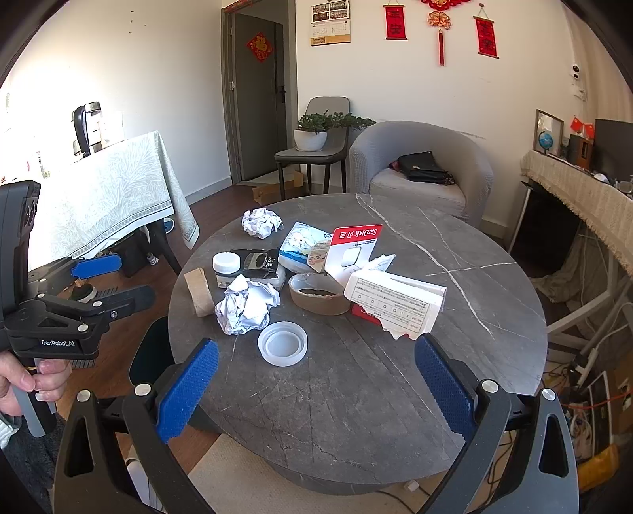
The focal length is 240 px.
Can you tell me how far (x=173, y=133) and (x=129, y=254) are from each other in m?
1.230

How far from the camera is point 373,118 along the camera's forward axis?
1.437 meters

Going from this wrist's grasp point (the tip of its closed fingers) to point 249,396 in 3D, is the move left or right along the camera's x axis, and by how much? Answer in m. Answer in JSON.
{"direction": "left", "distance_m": 0.051}

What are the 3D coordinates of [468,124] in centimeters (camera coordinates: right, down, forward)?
(99.1, -92.3, 114.2)

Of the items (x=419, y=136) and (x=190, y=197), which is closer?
(x=419, y=136)

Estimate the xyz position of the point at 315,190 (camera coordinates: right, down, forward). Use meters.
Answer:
(-0.005, -0.640, 1.984)

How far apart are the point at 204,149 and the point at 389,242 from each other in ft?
7.518

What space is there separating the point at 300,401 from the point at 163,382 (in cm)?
11.2

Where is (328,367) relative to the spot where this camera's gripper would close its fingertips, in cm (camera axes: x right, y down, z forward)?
(0.9, 4.3, 5.0)

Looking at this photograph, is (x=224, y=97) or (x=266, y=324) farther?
(x=224, y=97)

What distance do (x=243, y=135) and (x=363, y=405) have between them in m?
2.680

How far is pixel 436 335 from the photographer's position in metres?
0.198

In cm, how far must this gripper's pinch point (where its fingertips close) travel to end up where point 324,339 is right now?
7.9

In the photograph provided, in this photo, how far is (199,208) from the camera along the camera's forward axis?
193.6cm

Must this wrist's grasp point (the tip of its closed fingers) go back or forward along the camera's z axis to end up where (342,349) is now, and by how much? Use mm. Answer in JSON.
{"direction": "forward", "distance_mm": 65}

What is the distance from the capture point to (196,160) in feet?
6.409

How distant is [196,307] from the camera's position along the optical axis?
0.202m

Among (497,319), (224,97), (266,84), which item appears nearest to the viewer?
(497,319)

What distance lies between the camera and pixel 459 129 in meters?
1.195

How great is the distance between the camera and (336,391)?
6.37 inches

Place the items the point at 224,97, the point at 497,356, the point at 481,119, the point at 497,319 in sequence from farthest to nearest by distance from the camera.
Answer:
the point at 224,97 → the point at 481,119 → the point at 497,319 → the point at 497,356

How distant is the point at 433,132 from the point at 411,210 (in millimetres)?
1221

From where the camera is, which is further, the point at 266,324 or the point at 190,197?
the point at 190,197

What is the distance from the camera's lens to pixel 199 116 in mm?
1760

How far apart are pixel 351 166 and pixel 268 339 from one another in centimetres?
107.2

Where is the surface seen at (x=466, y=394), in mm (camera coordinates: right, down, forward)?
(52, 44, 63)

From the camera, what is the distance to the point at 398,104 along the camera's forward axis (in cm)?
130.0
